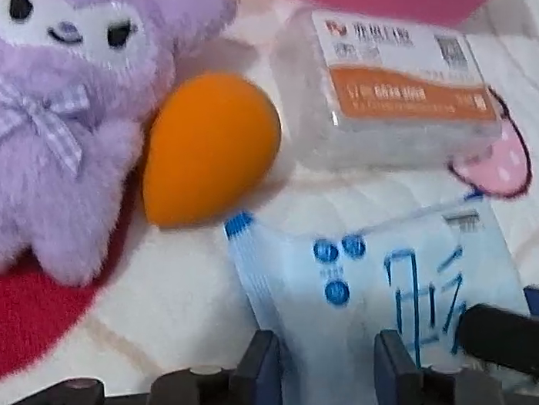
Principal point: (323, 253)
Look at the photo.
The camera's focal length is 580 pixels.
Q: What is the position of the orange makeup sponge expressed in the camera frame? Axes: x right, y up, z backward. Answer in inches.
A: [-1.4, 0.9, -7.1]
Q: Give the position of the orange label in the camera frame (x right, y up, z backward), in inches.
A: [0.7, 1.9, -8.8]
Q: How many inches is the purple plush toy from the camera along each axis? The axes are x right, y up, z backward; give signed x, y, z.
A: [-3.2, 1.8, -6.1]
